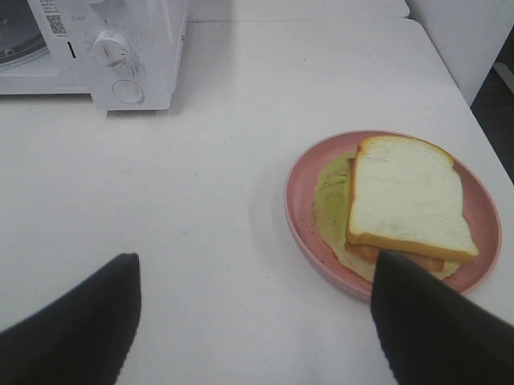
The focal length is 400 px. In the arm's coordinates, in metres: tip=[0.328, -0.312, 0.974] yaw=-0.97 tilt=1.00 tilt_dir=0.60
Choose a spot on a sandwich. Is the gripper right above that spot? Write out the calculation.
Sandwich: at (405, 196)
Where the gripper would land: below the picture
Error right in the picture ≈ 0.148 m
Error up in the picture ≈ 0.165 m
Picture right, in the arm's axes = (cos(yaw), sin(yaw)) = (cos(-0.97), sin(-0.97)) = (0.565, -0.825)
Picture up, in the arm's axes = (-sin(yaw), cos(yaw)) = (0.825, 0.565)
Move = error right × picture right + error up × picture up = 0.148 × (0.565, -0.825) + 0.165 × (0.825, 0.565) = (0.220, -0.029) m
Target = tip + move = (0.328, -0.312) + (0.220, -0.029) = (0.548, -0.341) m
Distance to move = √(0.220² + (-0.029)²) = 0.222 m
Lined up (within 0.02 m)? 0.222 ≥ 0.02, so no
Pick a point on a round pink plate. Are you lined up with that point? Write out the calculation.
Round pink plate: at (301, 201)
Where the gripper would land: below the picture
Error right in the picture ≈ 0.057 m
Error up in the picture ≈ 0.190 m
Picture right, in the arm's axes = (cos(yaw), sin(yaw)) = (cos(-0.97), sin(-0.97)) = (0.565, -0.825)
Picture up, in the arm's axes = (-sin(yaw), cos(yaw)) = (0.825, 0.565)
Move = error right × picture right + error up × picture up = 0.057 × (0.565, -0.825) + 0.190 × (0.825, 0.565) = (0.189, 0.060) m
Target = tip + move = (0.328, -0.312) + (0.189, 0.060) = (0.517, -0.252) m
Distance to move = √(0.189² + 0.060²) = 0.198 m
Lined up (within 0.02 m)? 0.198 ≥ 0.02, so no
